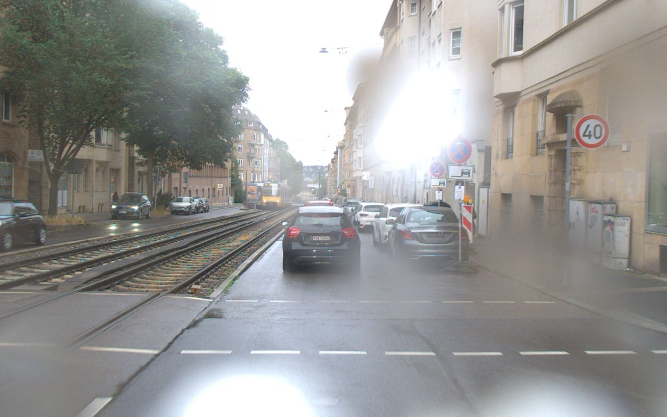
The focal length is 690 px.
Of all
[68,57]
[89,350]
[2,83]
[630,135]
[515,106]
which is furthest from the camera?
[68,57]

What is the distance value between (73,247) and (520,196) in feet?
46.7

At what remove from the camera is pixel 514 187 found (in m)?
23.3

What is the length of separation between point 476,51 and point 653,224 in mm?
18853

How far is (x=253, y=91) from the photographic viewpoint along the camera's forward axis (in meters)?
54.5

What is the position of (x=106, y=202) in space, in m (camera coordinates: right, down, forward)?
(-17.46, -0.44, 53.13)

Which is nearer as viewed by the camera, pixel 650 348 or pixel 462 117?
pixel 650 348

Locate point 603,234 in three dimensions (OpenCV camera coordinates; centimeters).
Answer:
(590, 53, 1501)

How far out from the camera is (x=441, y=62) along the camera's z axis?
32.6 meters

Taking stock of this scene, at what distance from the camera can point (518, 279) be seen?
1353cm

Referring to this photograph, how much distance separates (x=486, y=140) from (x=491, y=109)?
1.33 m

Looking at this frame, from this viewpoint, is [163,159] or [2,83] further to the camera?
[163,159]

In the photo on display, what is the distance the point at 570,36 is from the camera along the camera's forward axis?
1845 centimetres

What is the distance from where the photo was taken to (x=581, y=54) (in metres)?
17.6

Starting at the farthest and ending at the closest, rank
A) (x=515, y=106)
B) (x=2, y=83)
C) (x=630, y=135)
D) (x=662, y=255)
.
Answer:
(x=2, y=83) → (x=515, y=106) → (x=630, y=135) → (x=662, y=255)

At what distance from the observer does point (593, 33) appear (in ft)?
55.4

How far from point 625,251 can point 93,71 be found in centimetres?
2444

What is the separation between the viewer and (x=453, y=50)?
32077mm

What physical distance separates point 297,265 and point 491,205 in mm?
13015

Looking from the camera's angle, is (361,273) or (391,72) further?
(391,72)

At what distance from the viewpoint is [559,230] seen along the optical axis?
18799 mm

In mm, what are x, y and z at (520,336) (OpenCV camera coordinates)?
(2169, 1418, 8000)

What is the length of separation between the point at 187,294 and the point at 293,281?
11.4 ft
